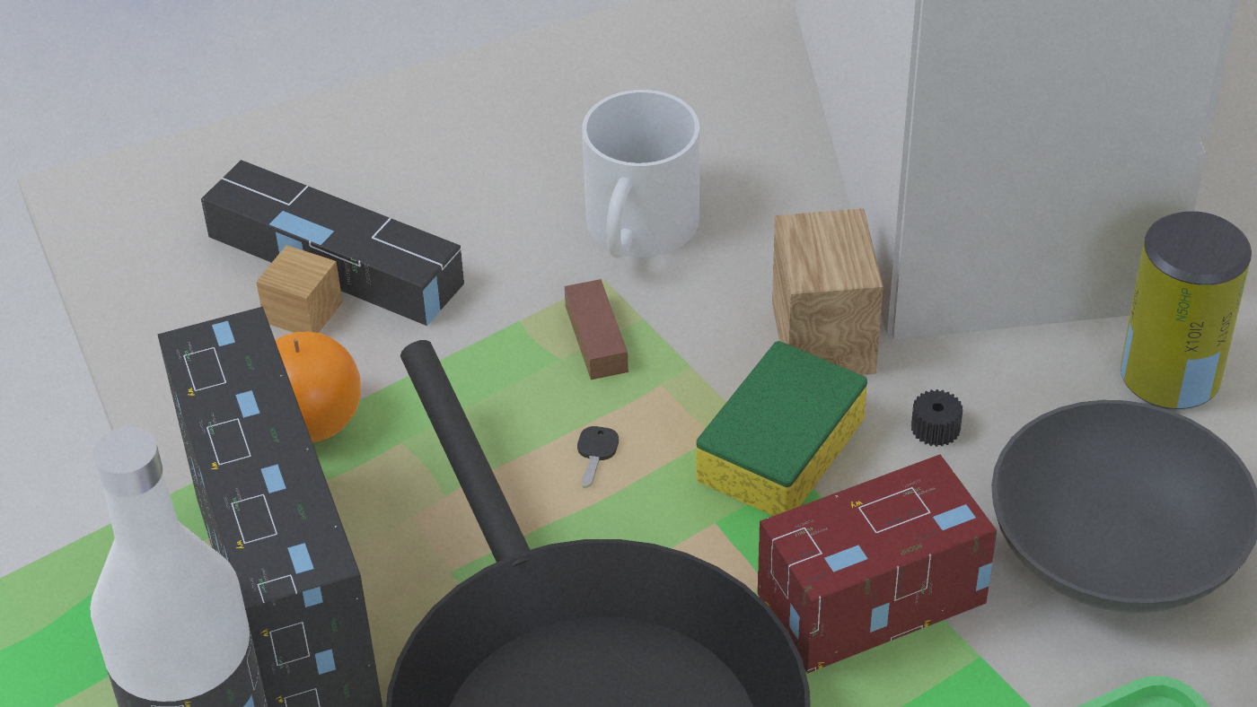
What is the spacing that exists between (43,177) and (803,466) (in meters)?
0.631

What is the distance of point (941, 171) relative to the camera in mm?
1451

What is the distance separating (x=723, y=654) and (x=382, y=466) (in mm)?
267

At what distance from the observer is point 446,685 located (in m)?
1.350

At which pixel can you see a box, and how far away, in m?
(875, 562), 1.332 m

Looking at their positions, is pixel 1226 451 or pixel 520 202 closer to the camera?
pixel 1226 451

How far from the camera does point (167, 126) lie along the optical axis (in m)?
3.040

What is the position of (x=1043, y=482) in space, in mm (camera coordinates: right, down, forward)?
(261, 81, 1447)

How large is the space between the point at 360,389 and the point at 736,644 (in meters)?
0.309

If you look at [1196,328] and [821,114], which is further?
[821,114]

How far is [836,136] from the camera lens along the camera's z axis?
1680 mm

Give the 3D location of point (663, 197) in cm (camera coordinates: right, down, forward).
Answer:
(2.4, -10.7, 158.1)

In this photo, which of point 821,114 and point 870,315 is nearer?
point 870,315

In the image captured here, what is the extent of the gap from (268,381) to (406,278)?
0.240 m

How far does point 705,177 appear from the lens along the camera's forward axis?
5.495 feet

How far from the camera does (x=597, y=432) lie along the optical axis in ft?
4.912

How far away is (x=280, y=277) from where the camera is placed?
61.19 inches

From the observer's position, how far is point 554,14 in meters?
3.187
